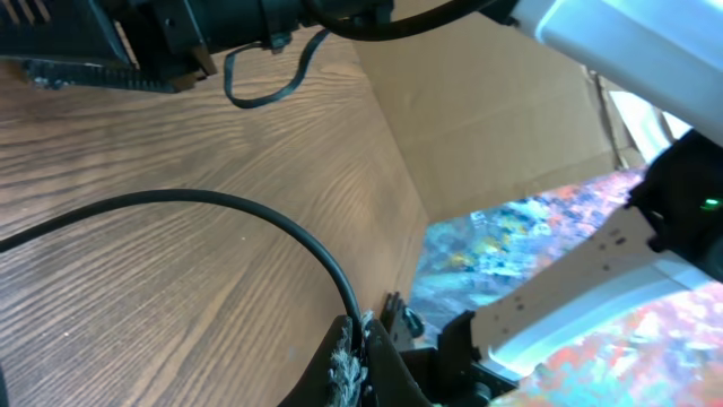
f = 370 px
Of the spot at 435,88 and the spot at 514,310, which lies nearer to the camera?
the spot at 514,310
depth of the spot at 429,294
[cm]
105.3 centimetres
I'd like to know the distance between the spot at 429,294 and the spot at 514,310. [cm]
73.5 centimetres
Determine the distance from the spot at 288,253 to the spot at 435,88. [cm]
59.4 centimetres
What distance is the spot at 436,68 from the camera at? [cm]
81.8 centimetres
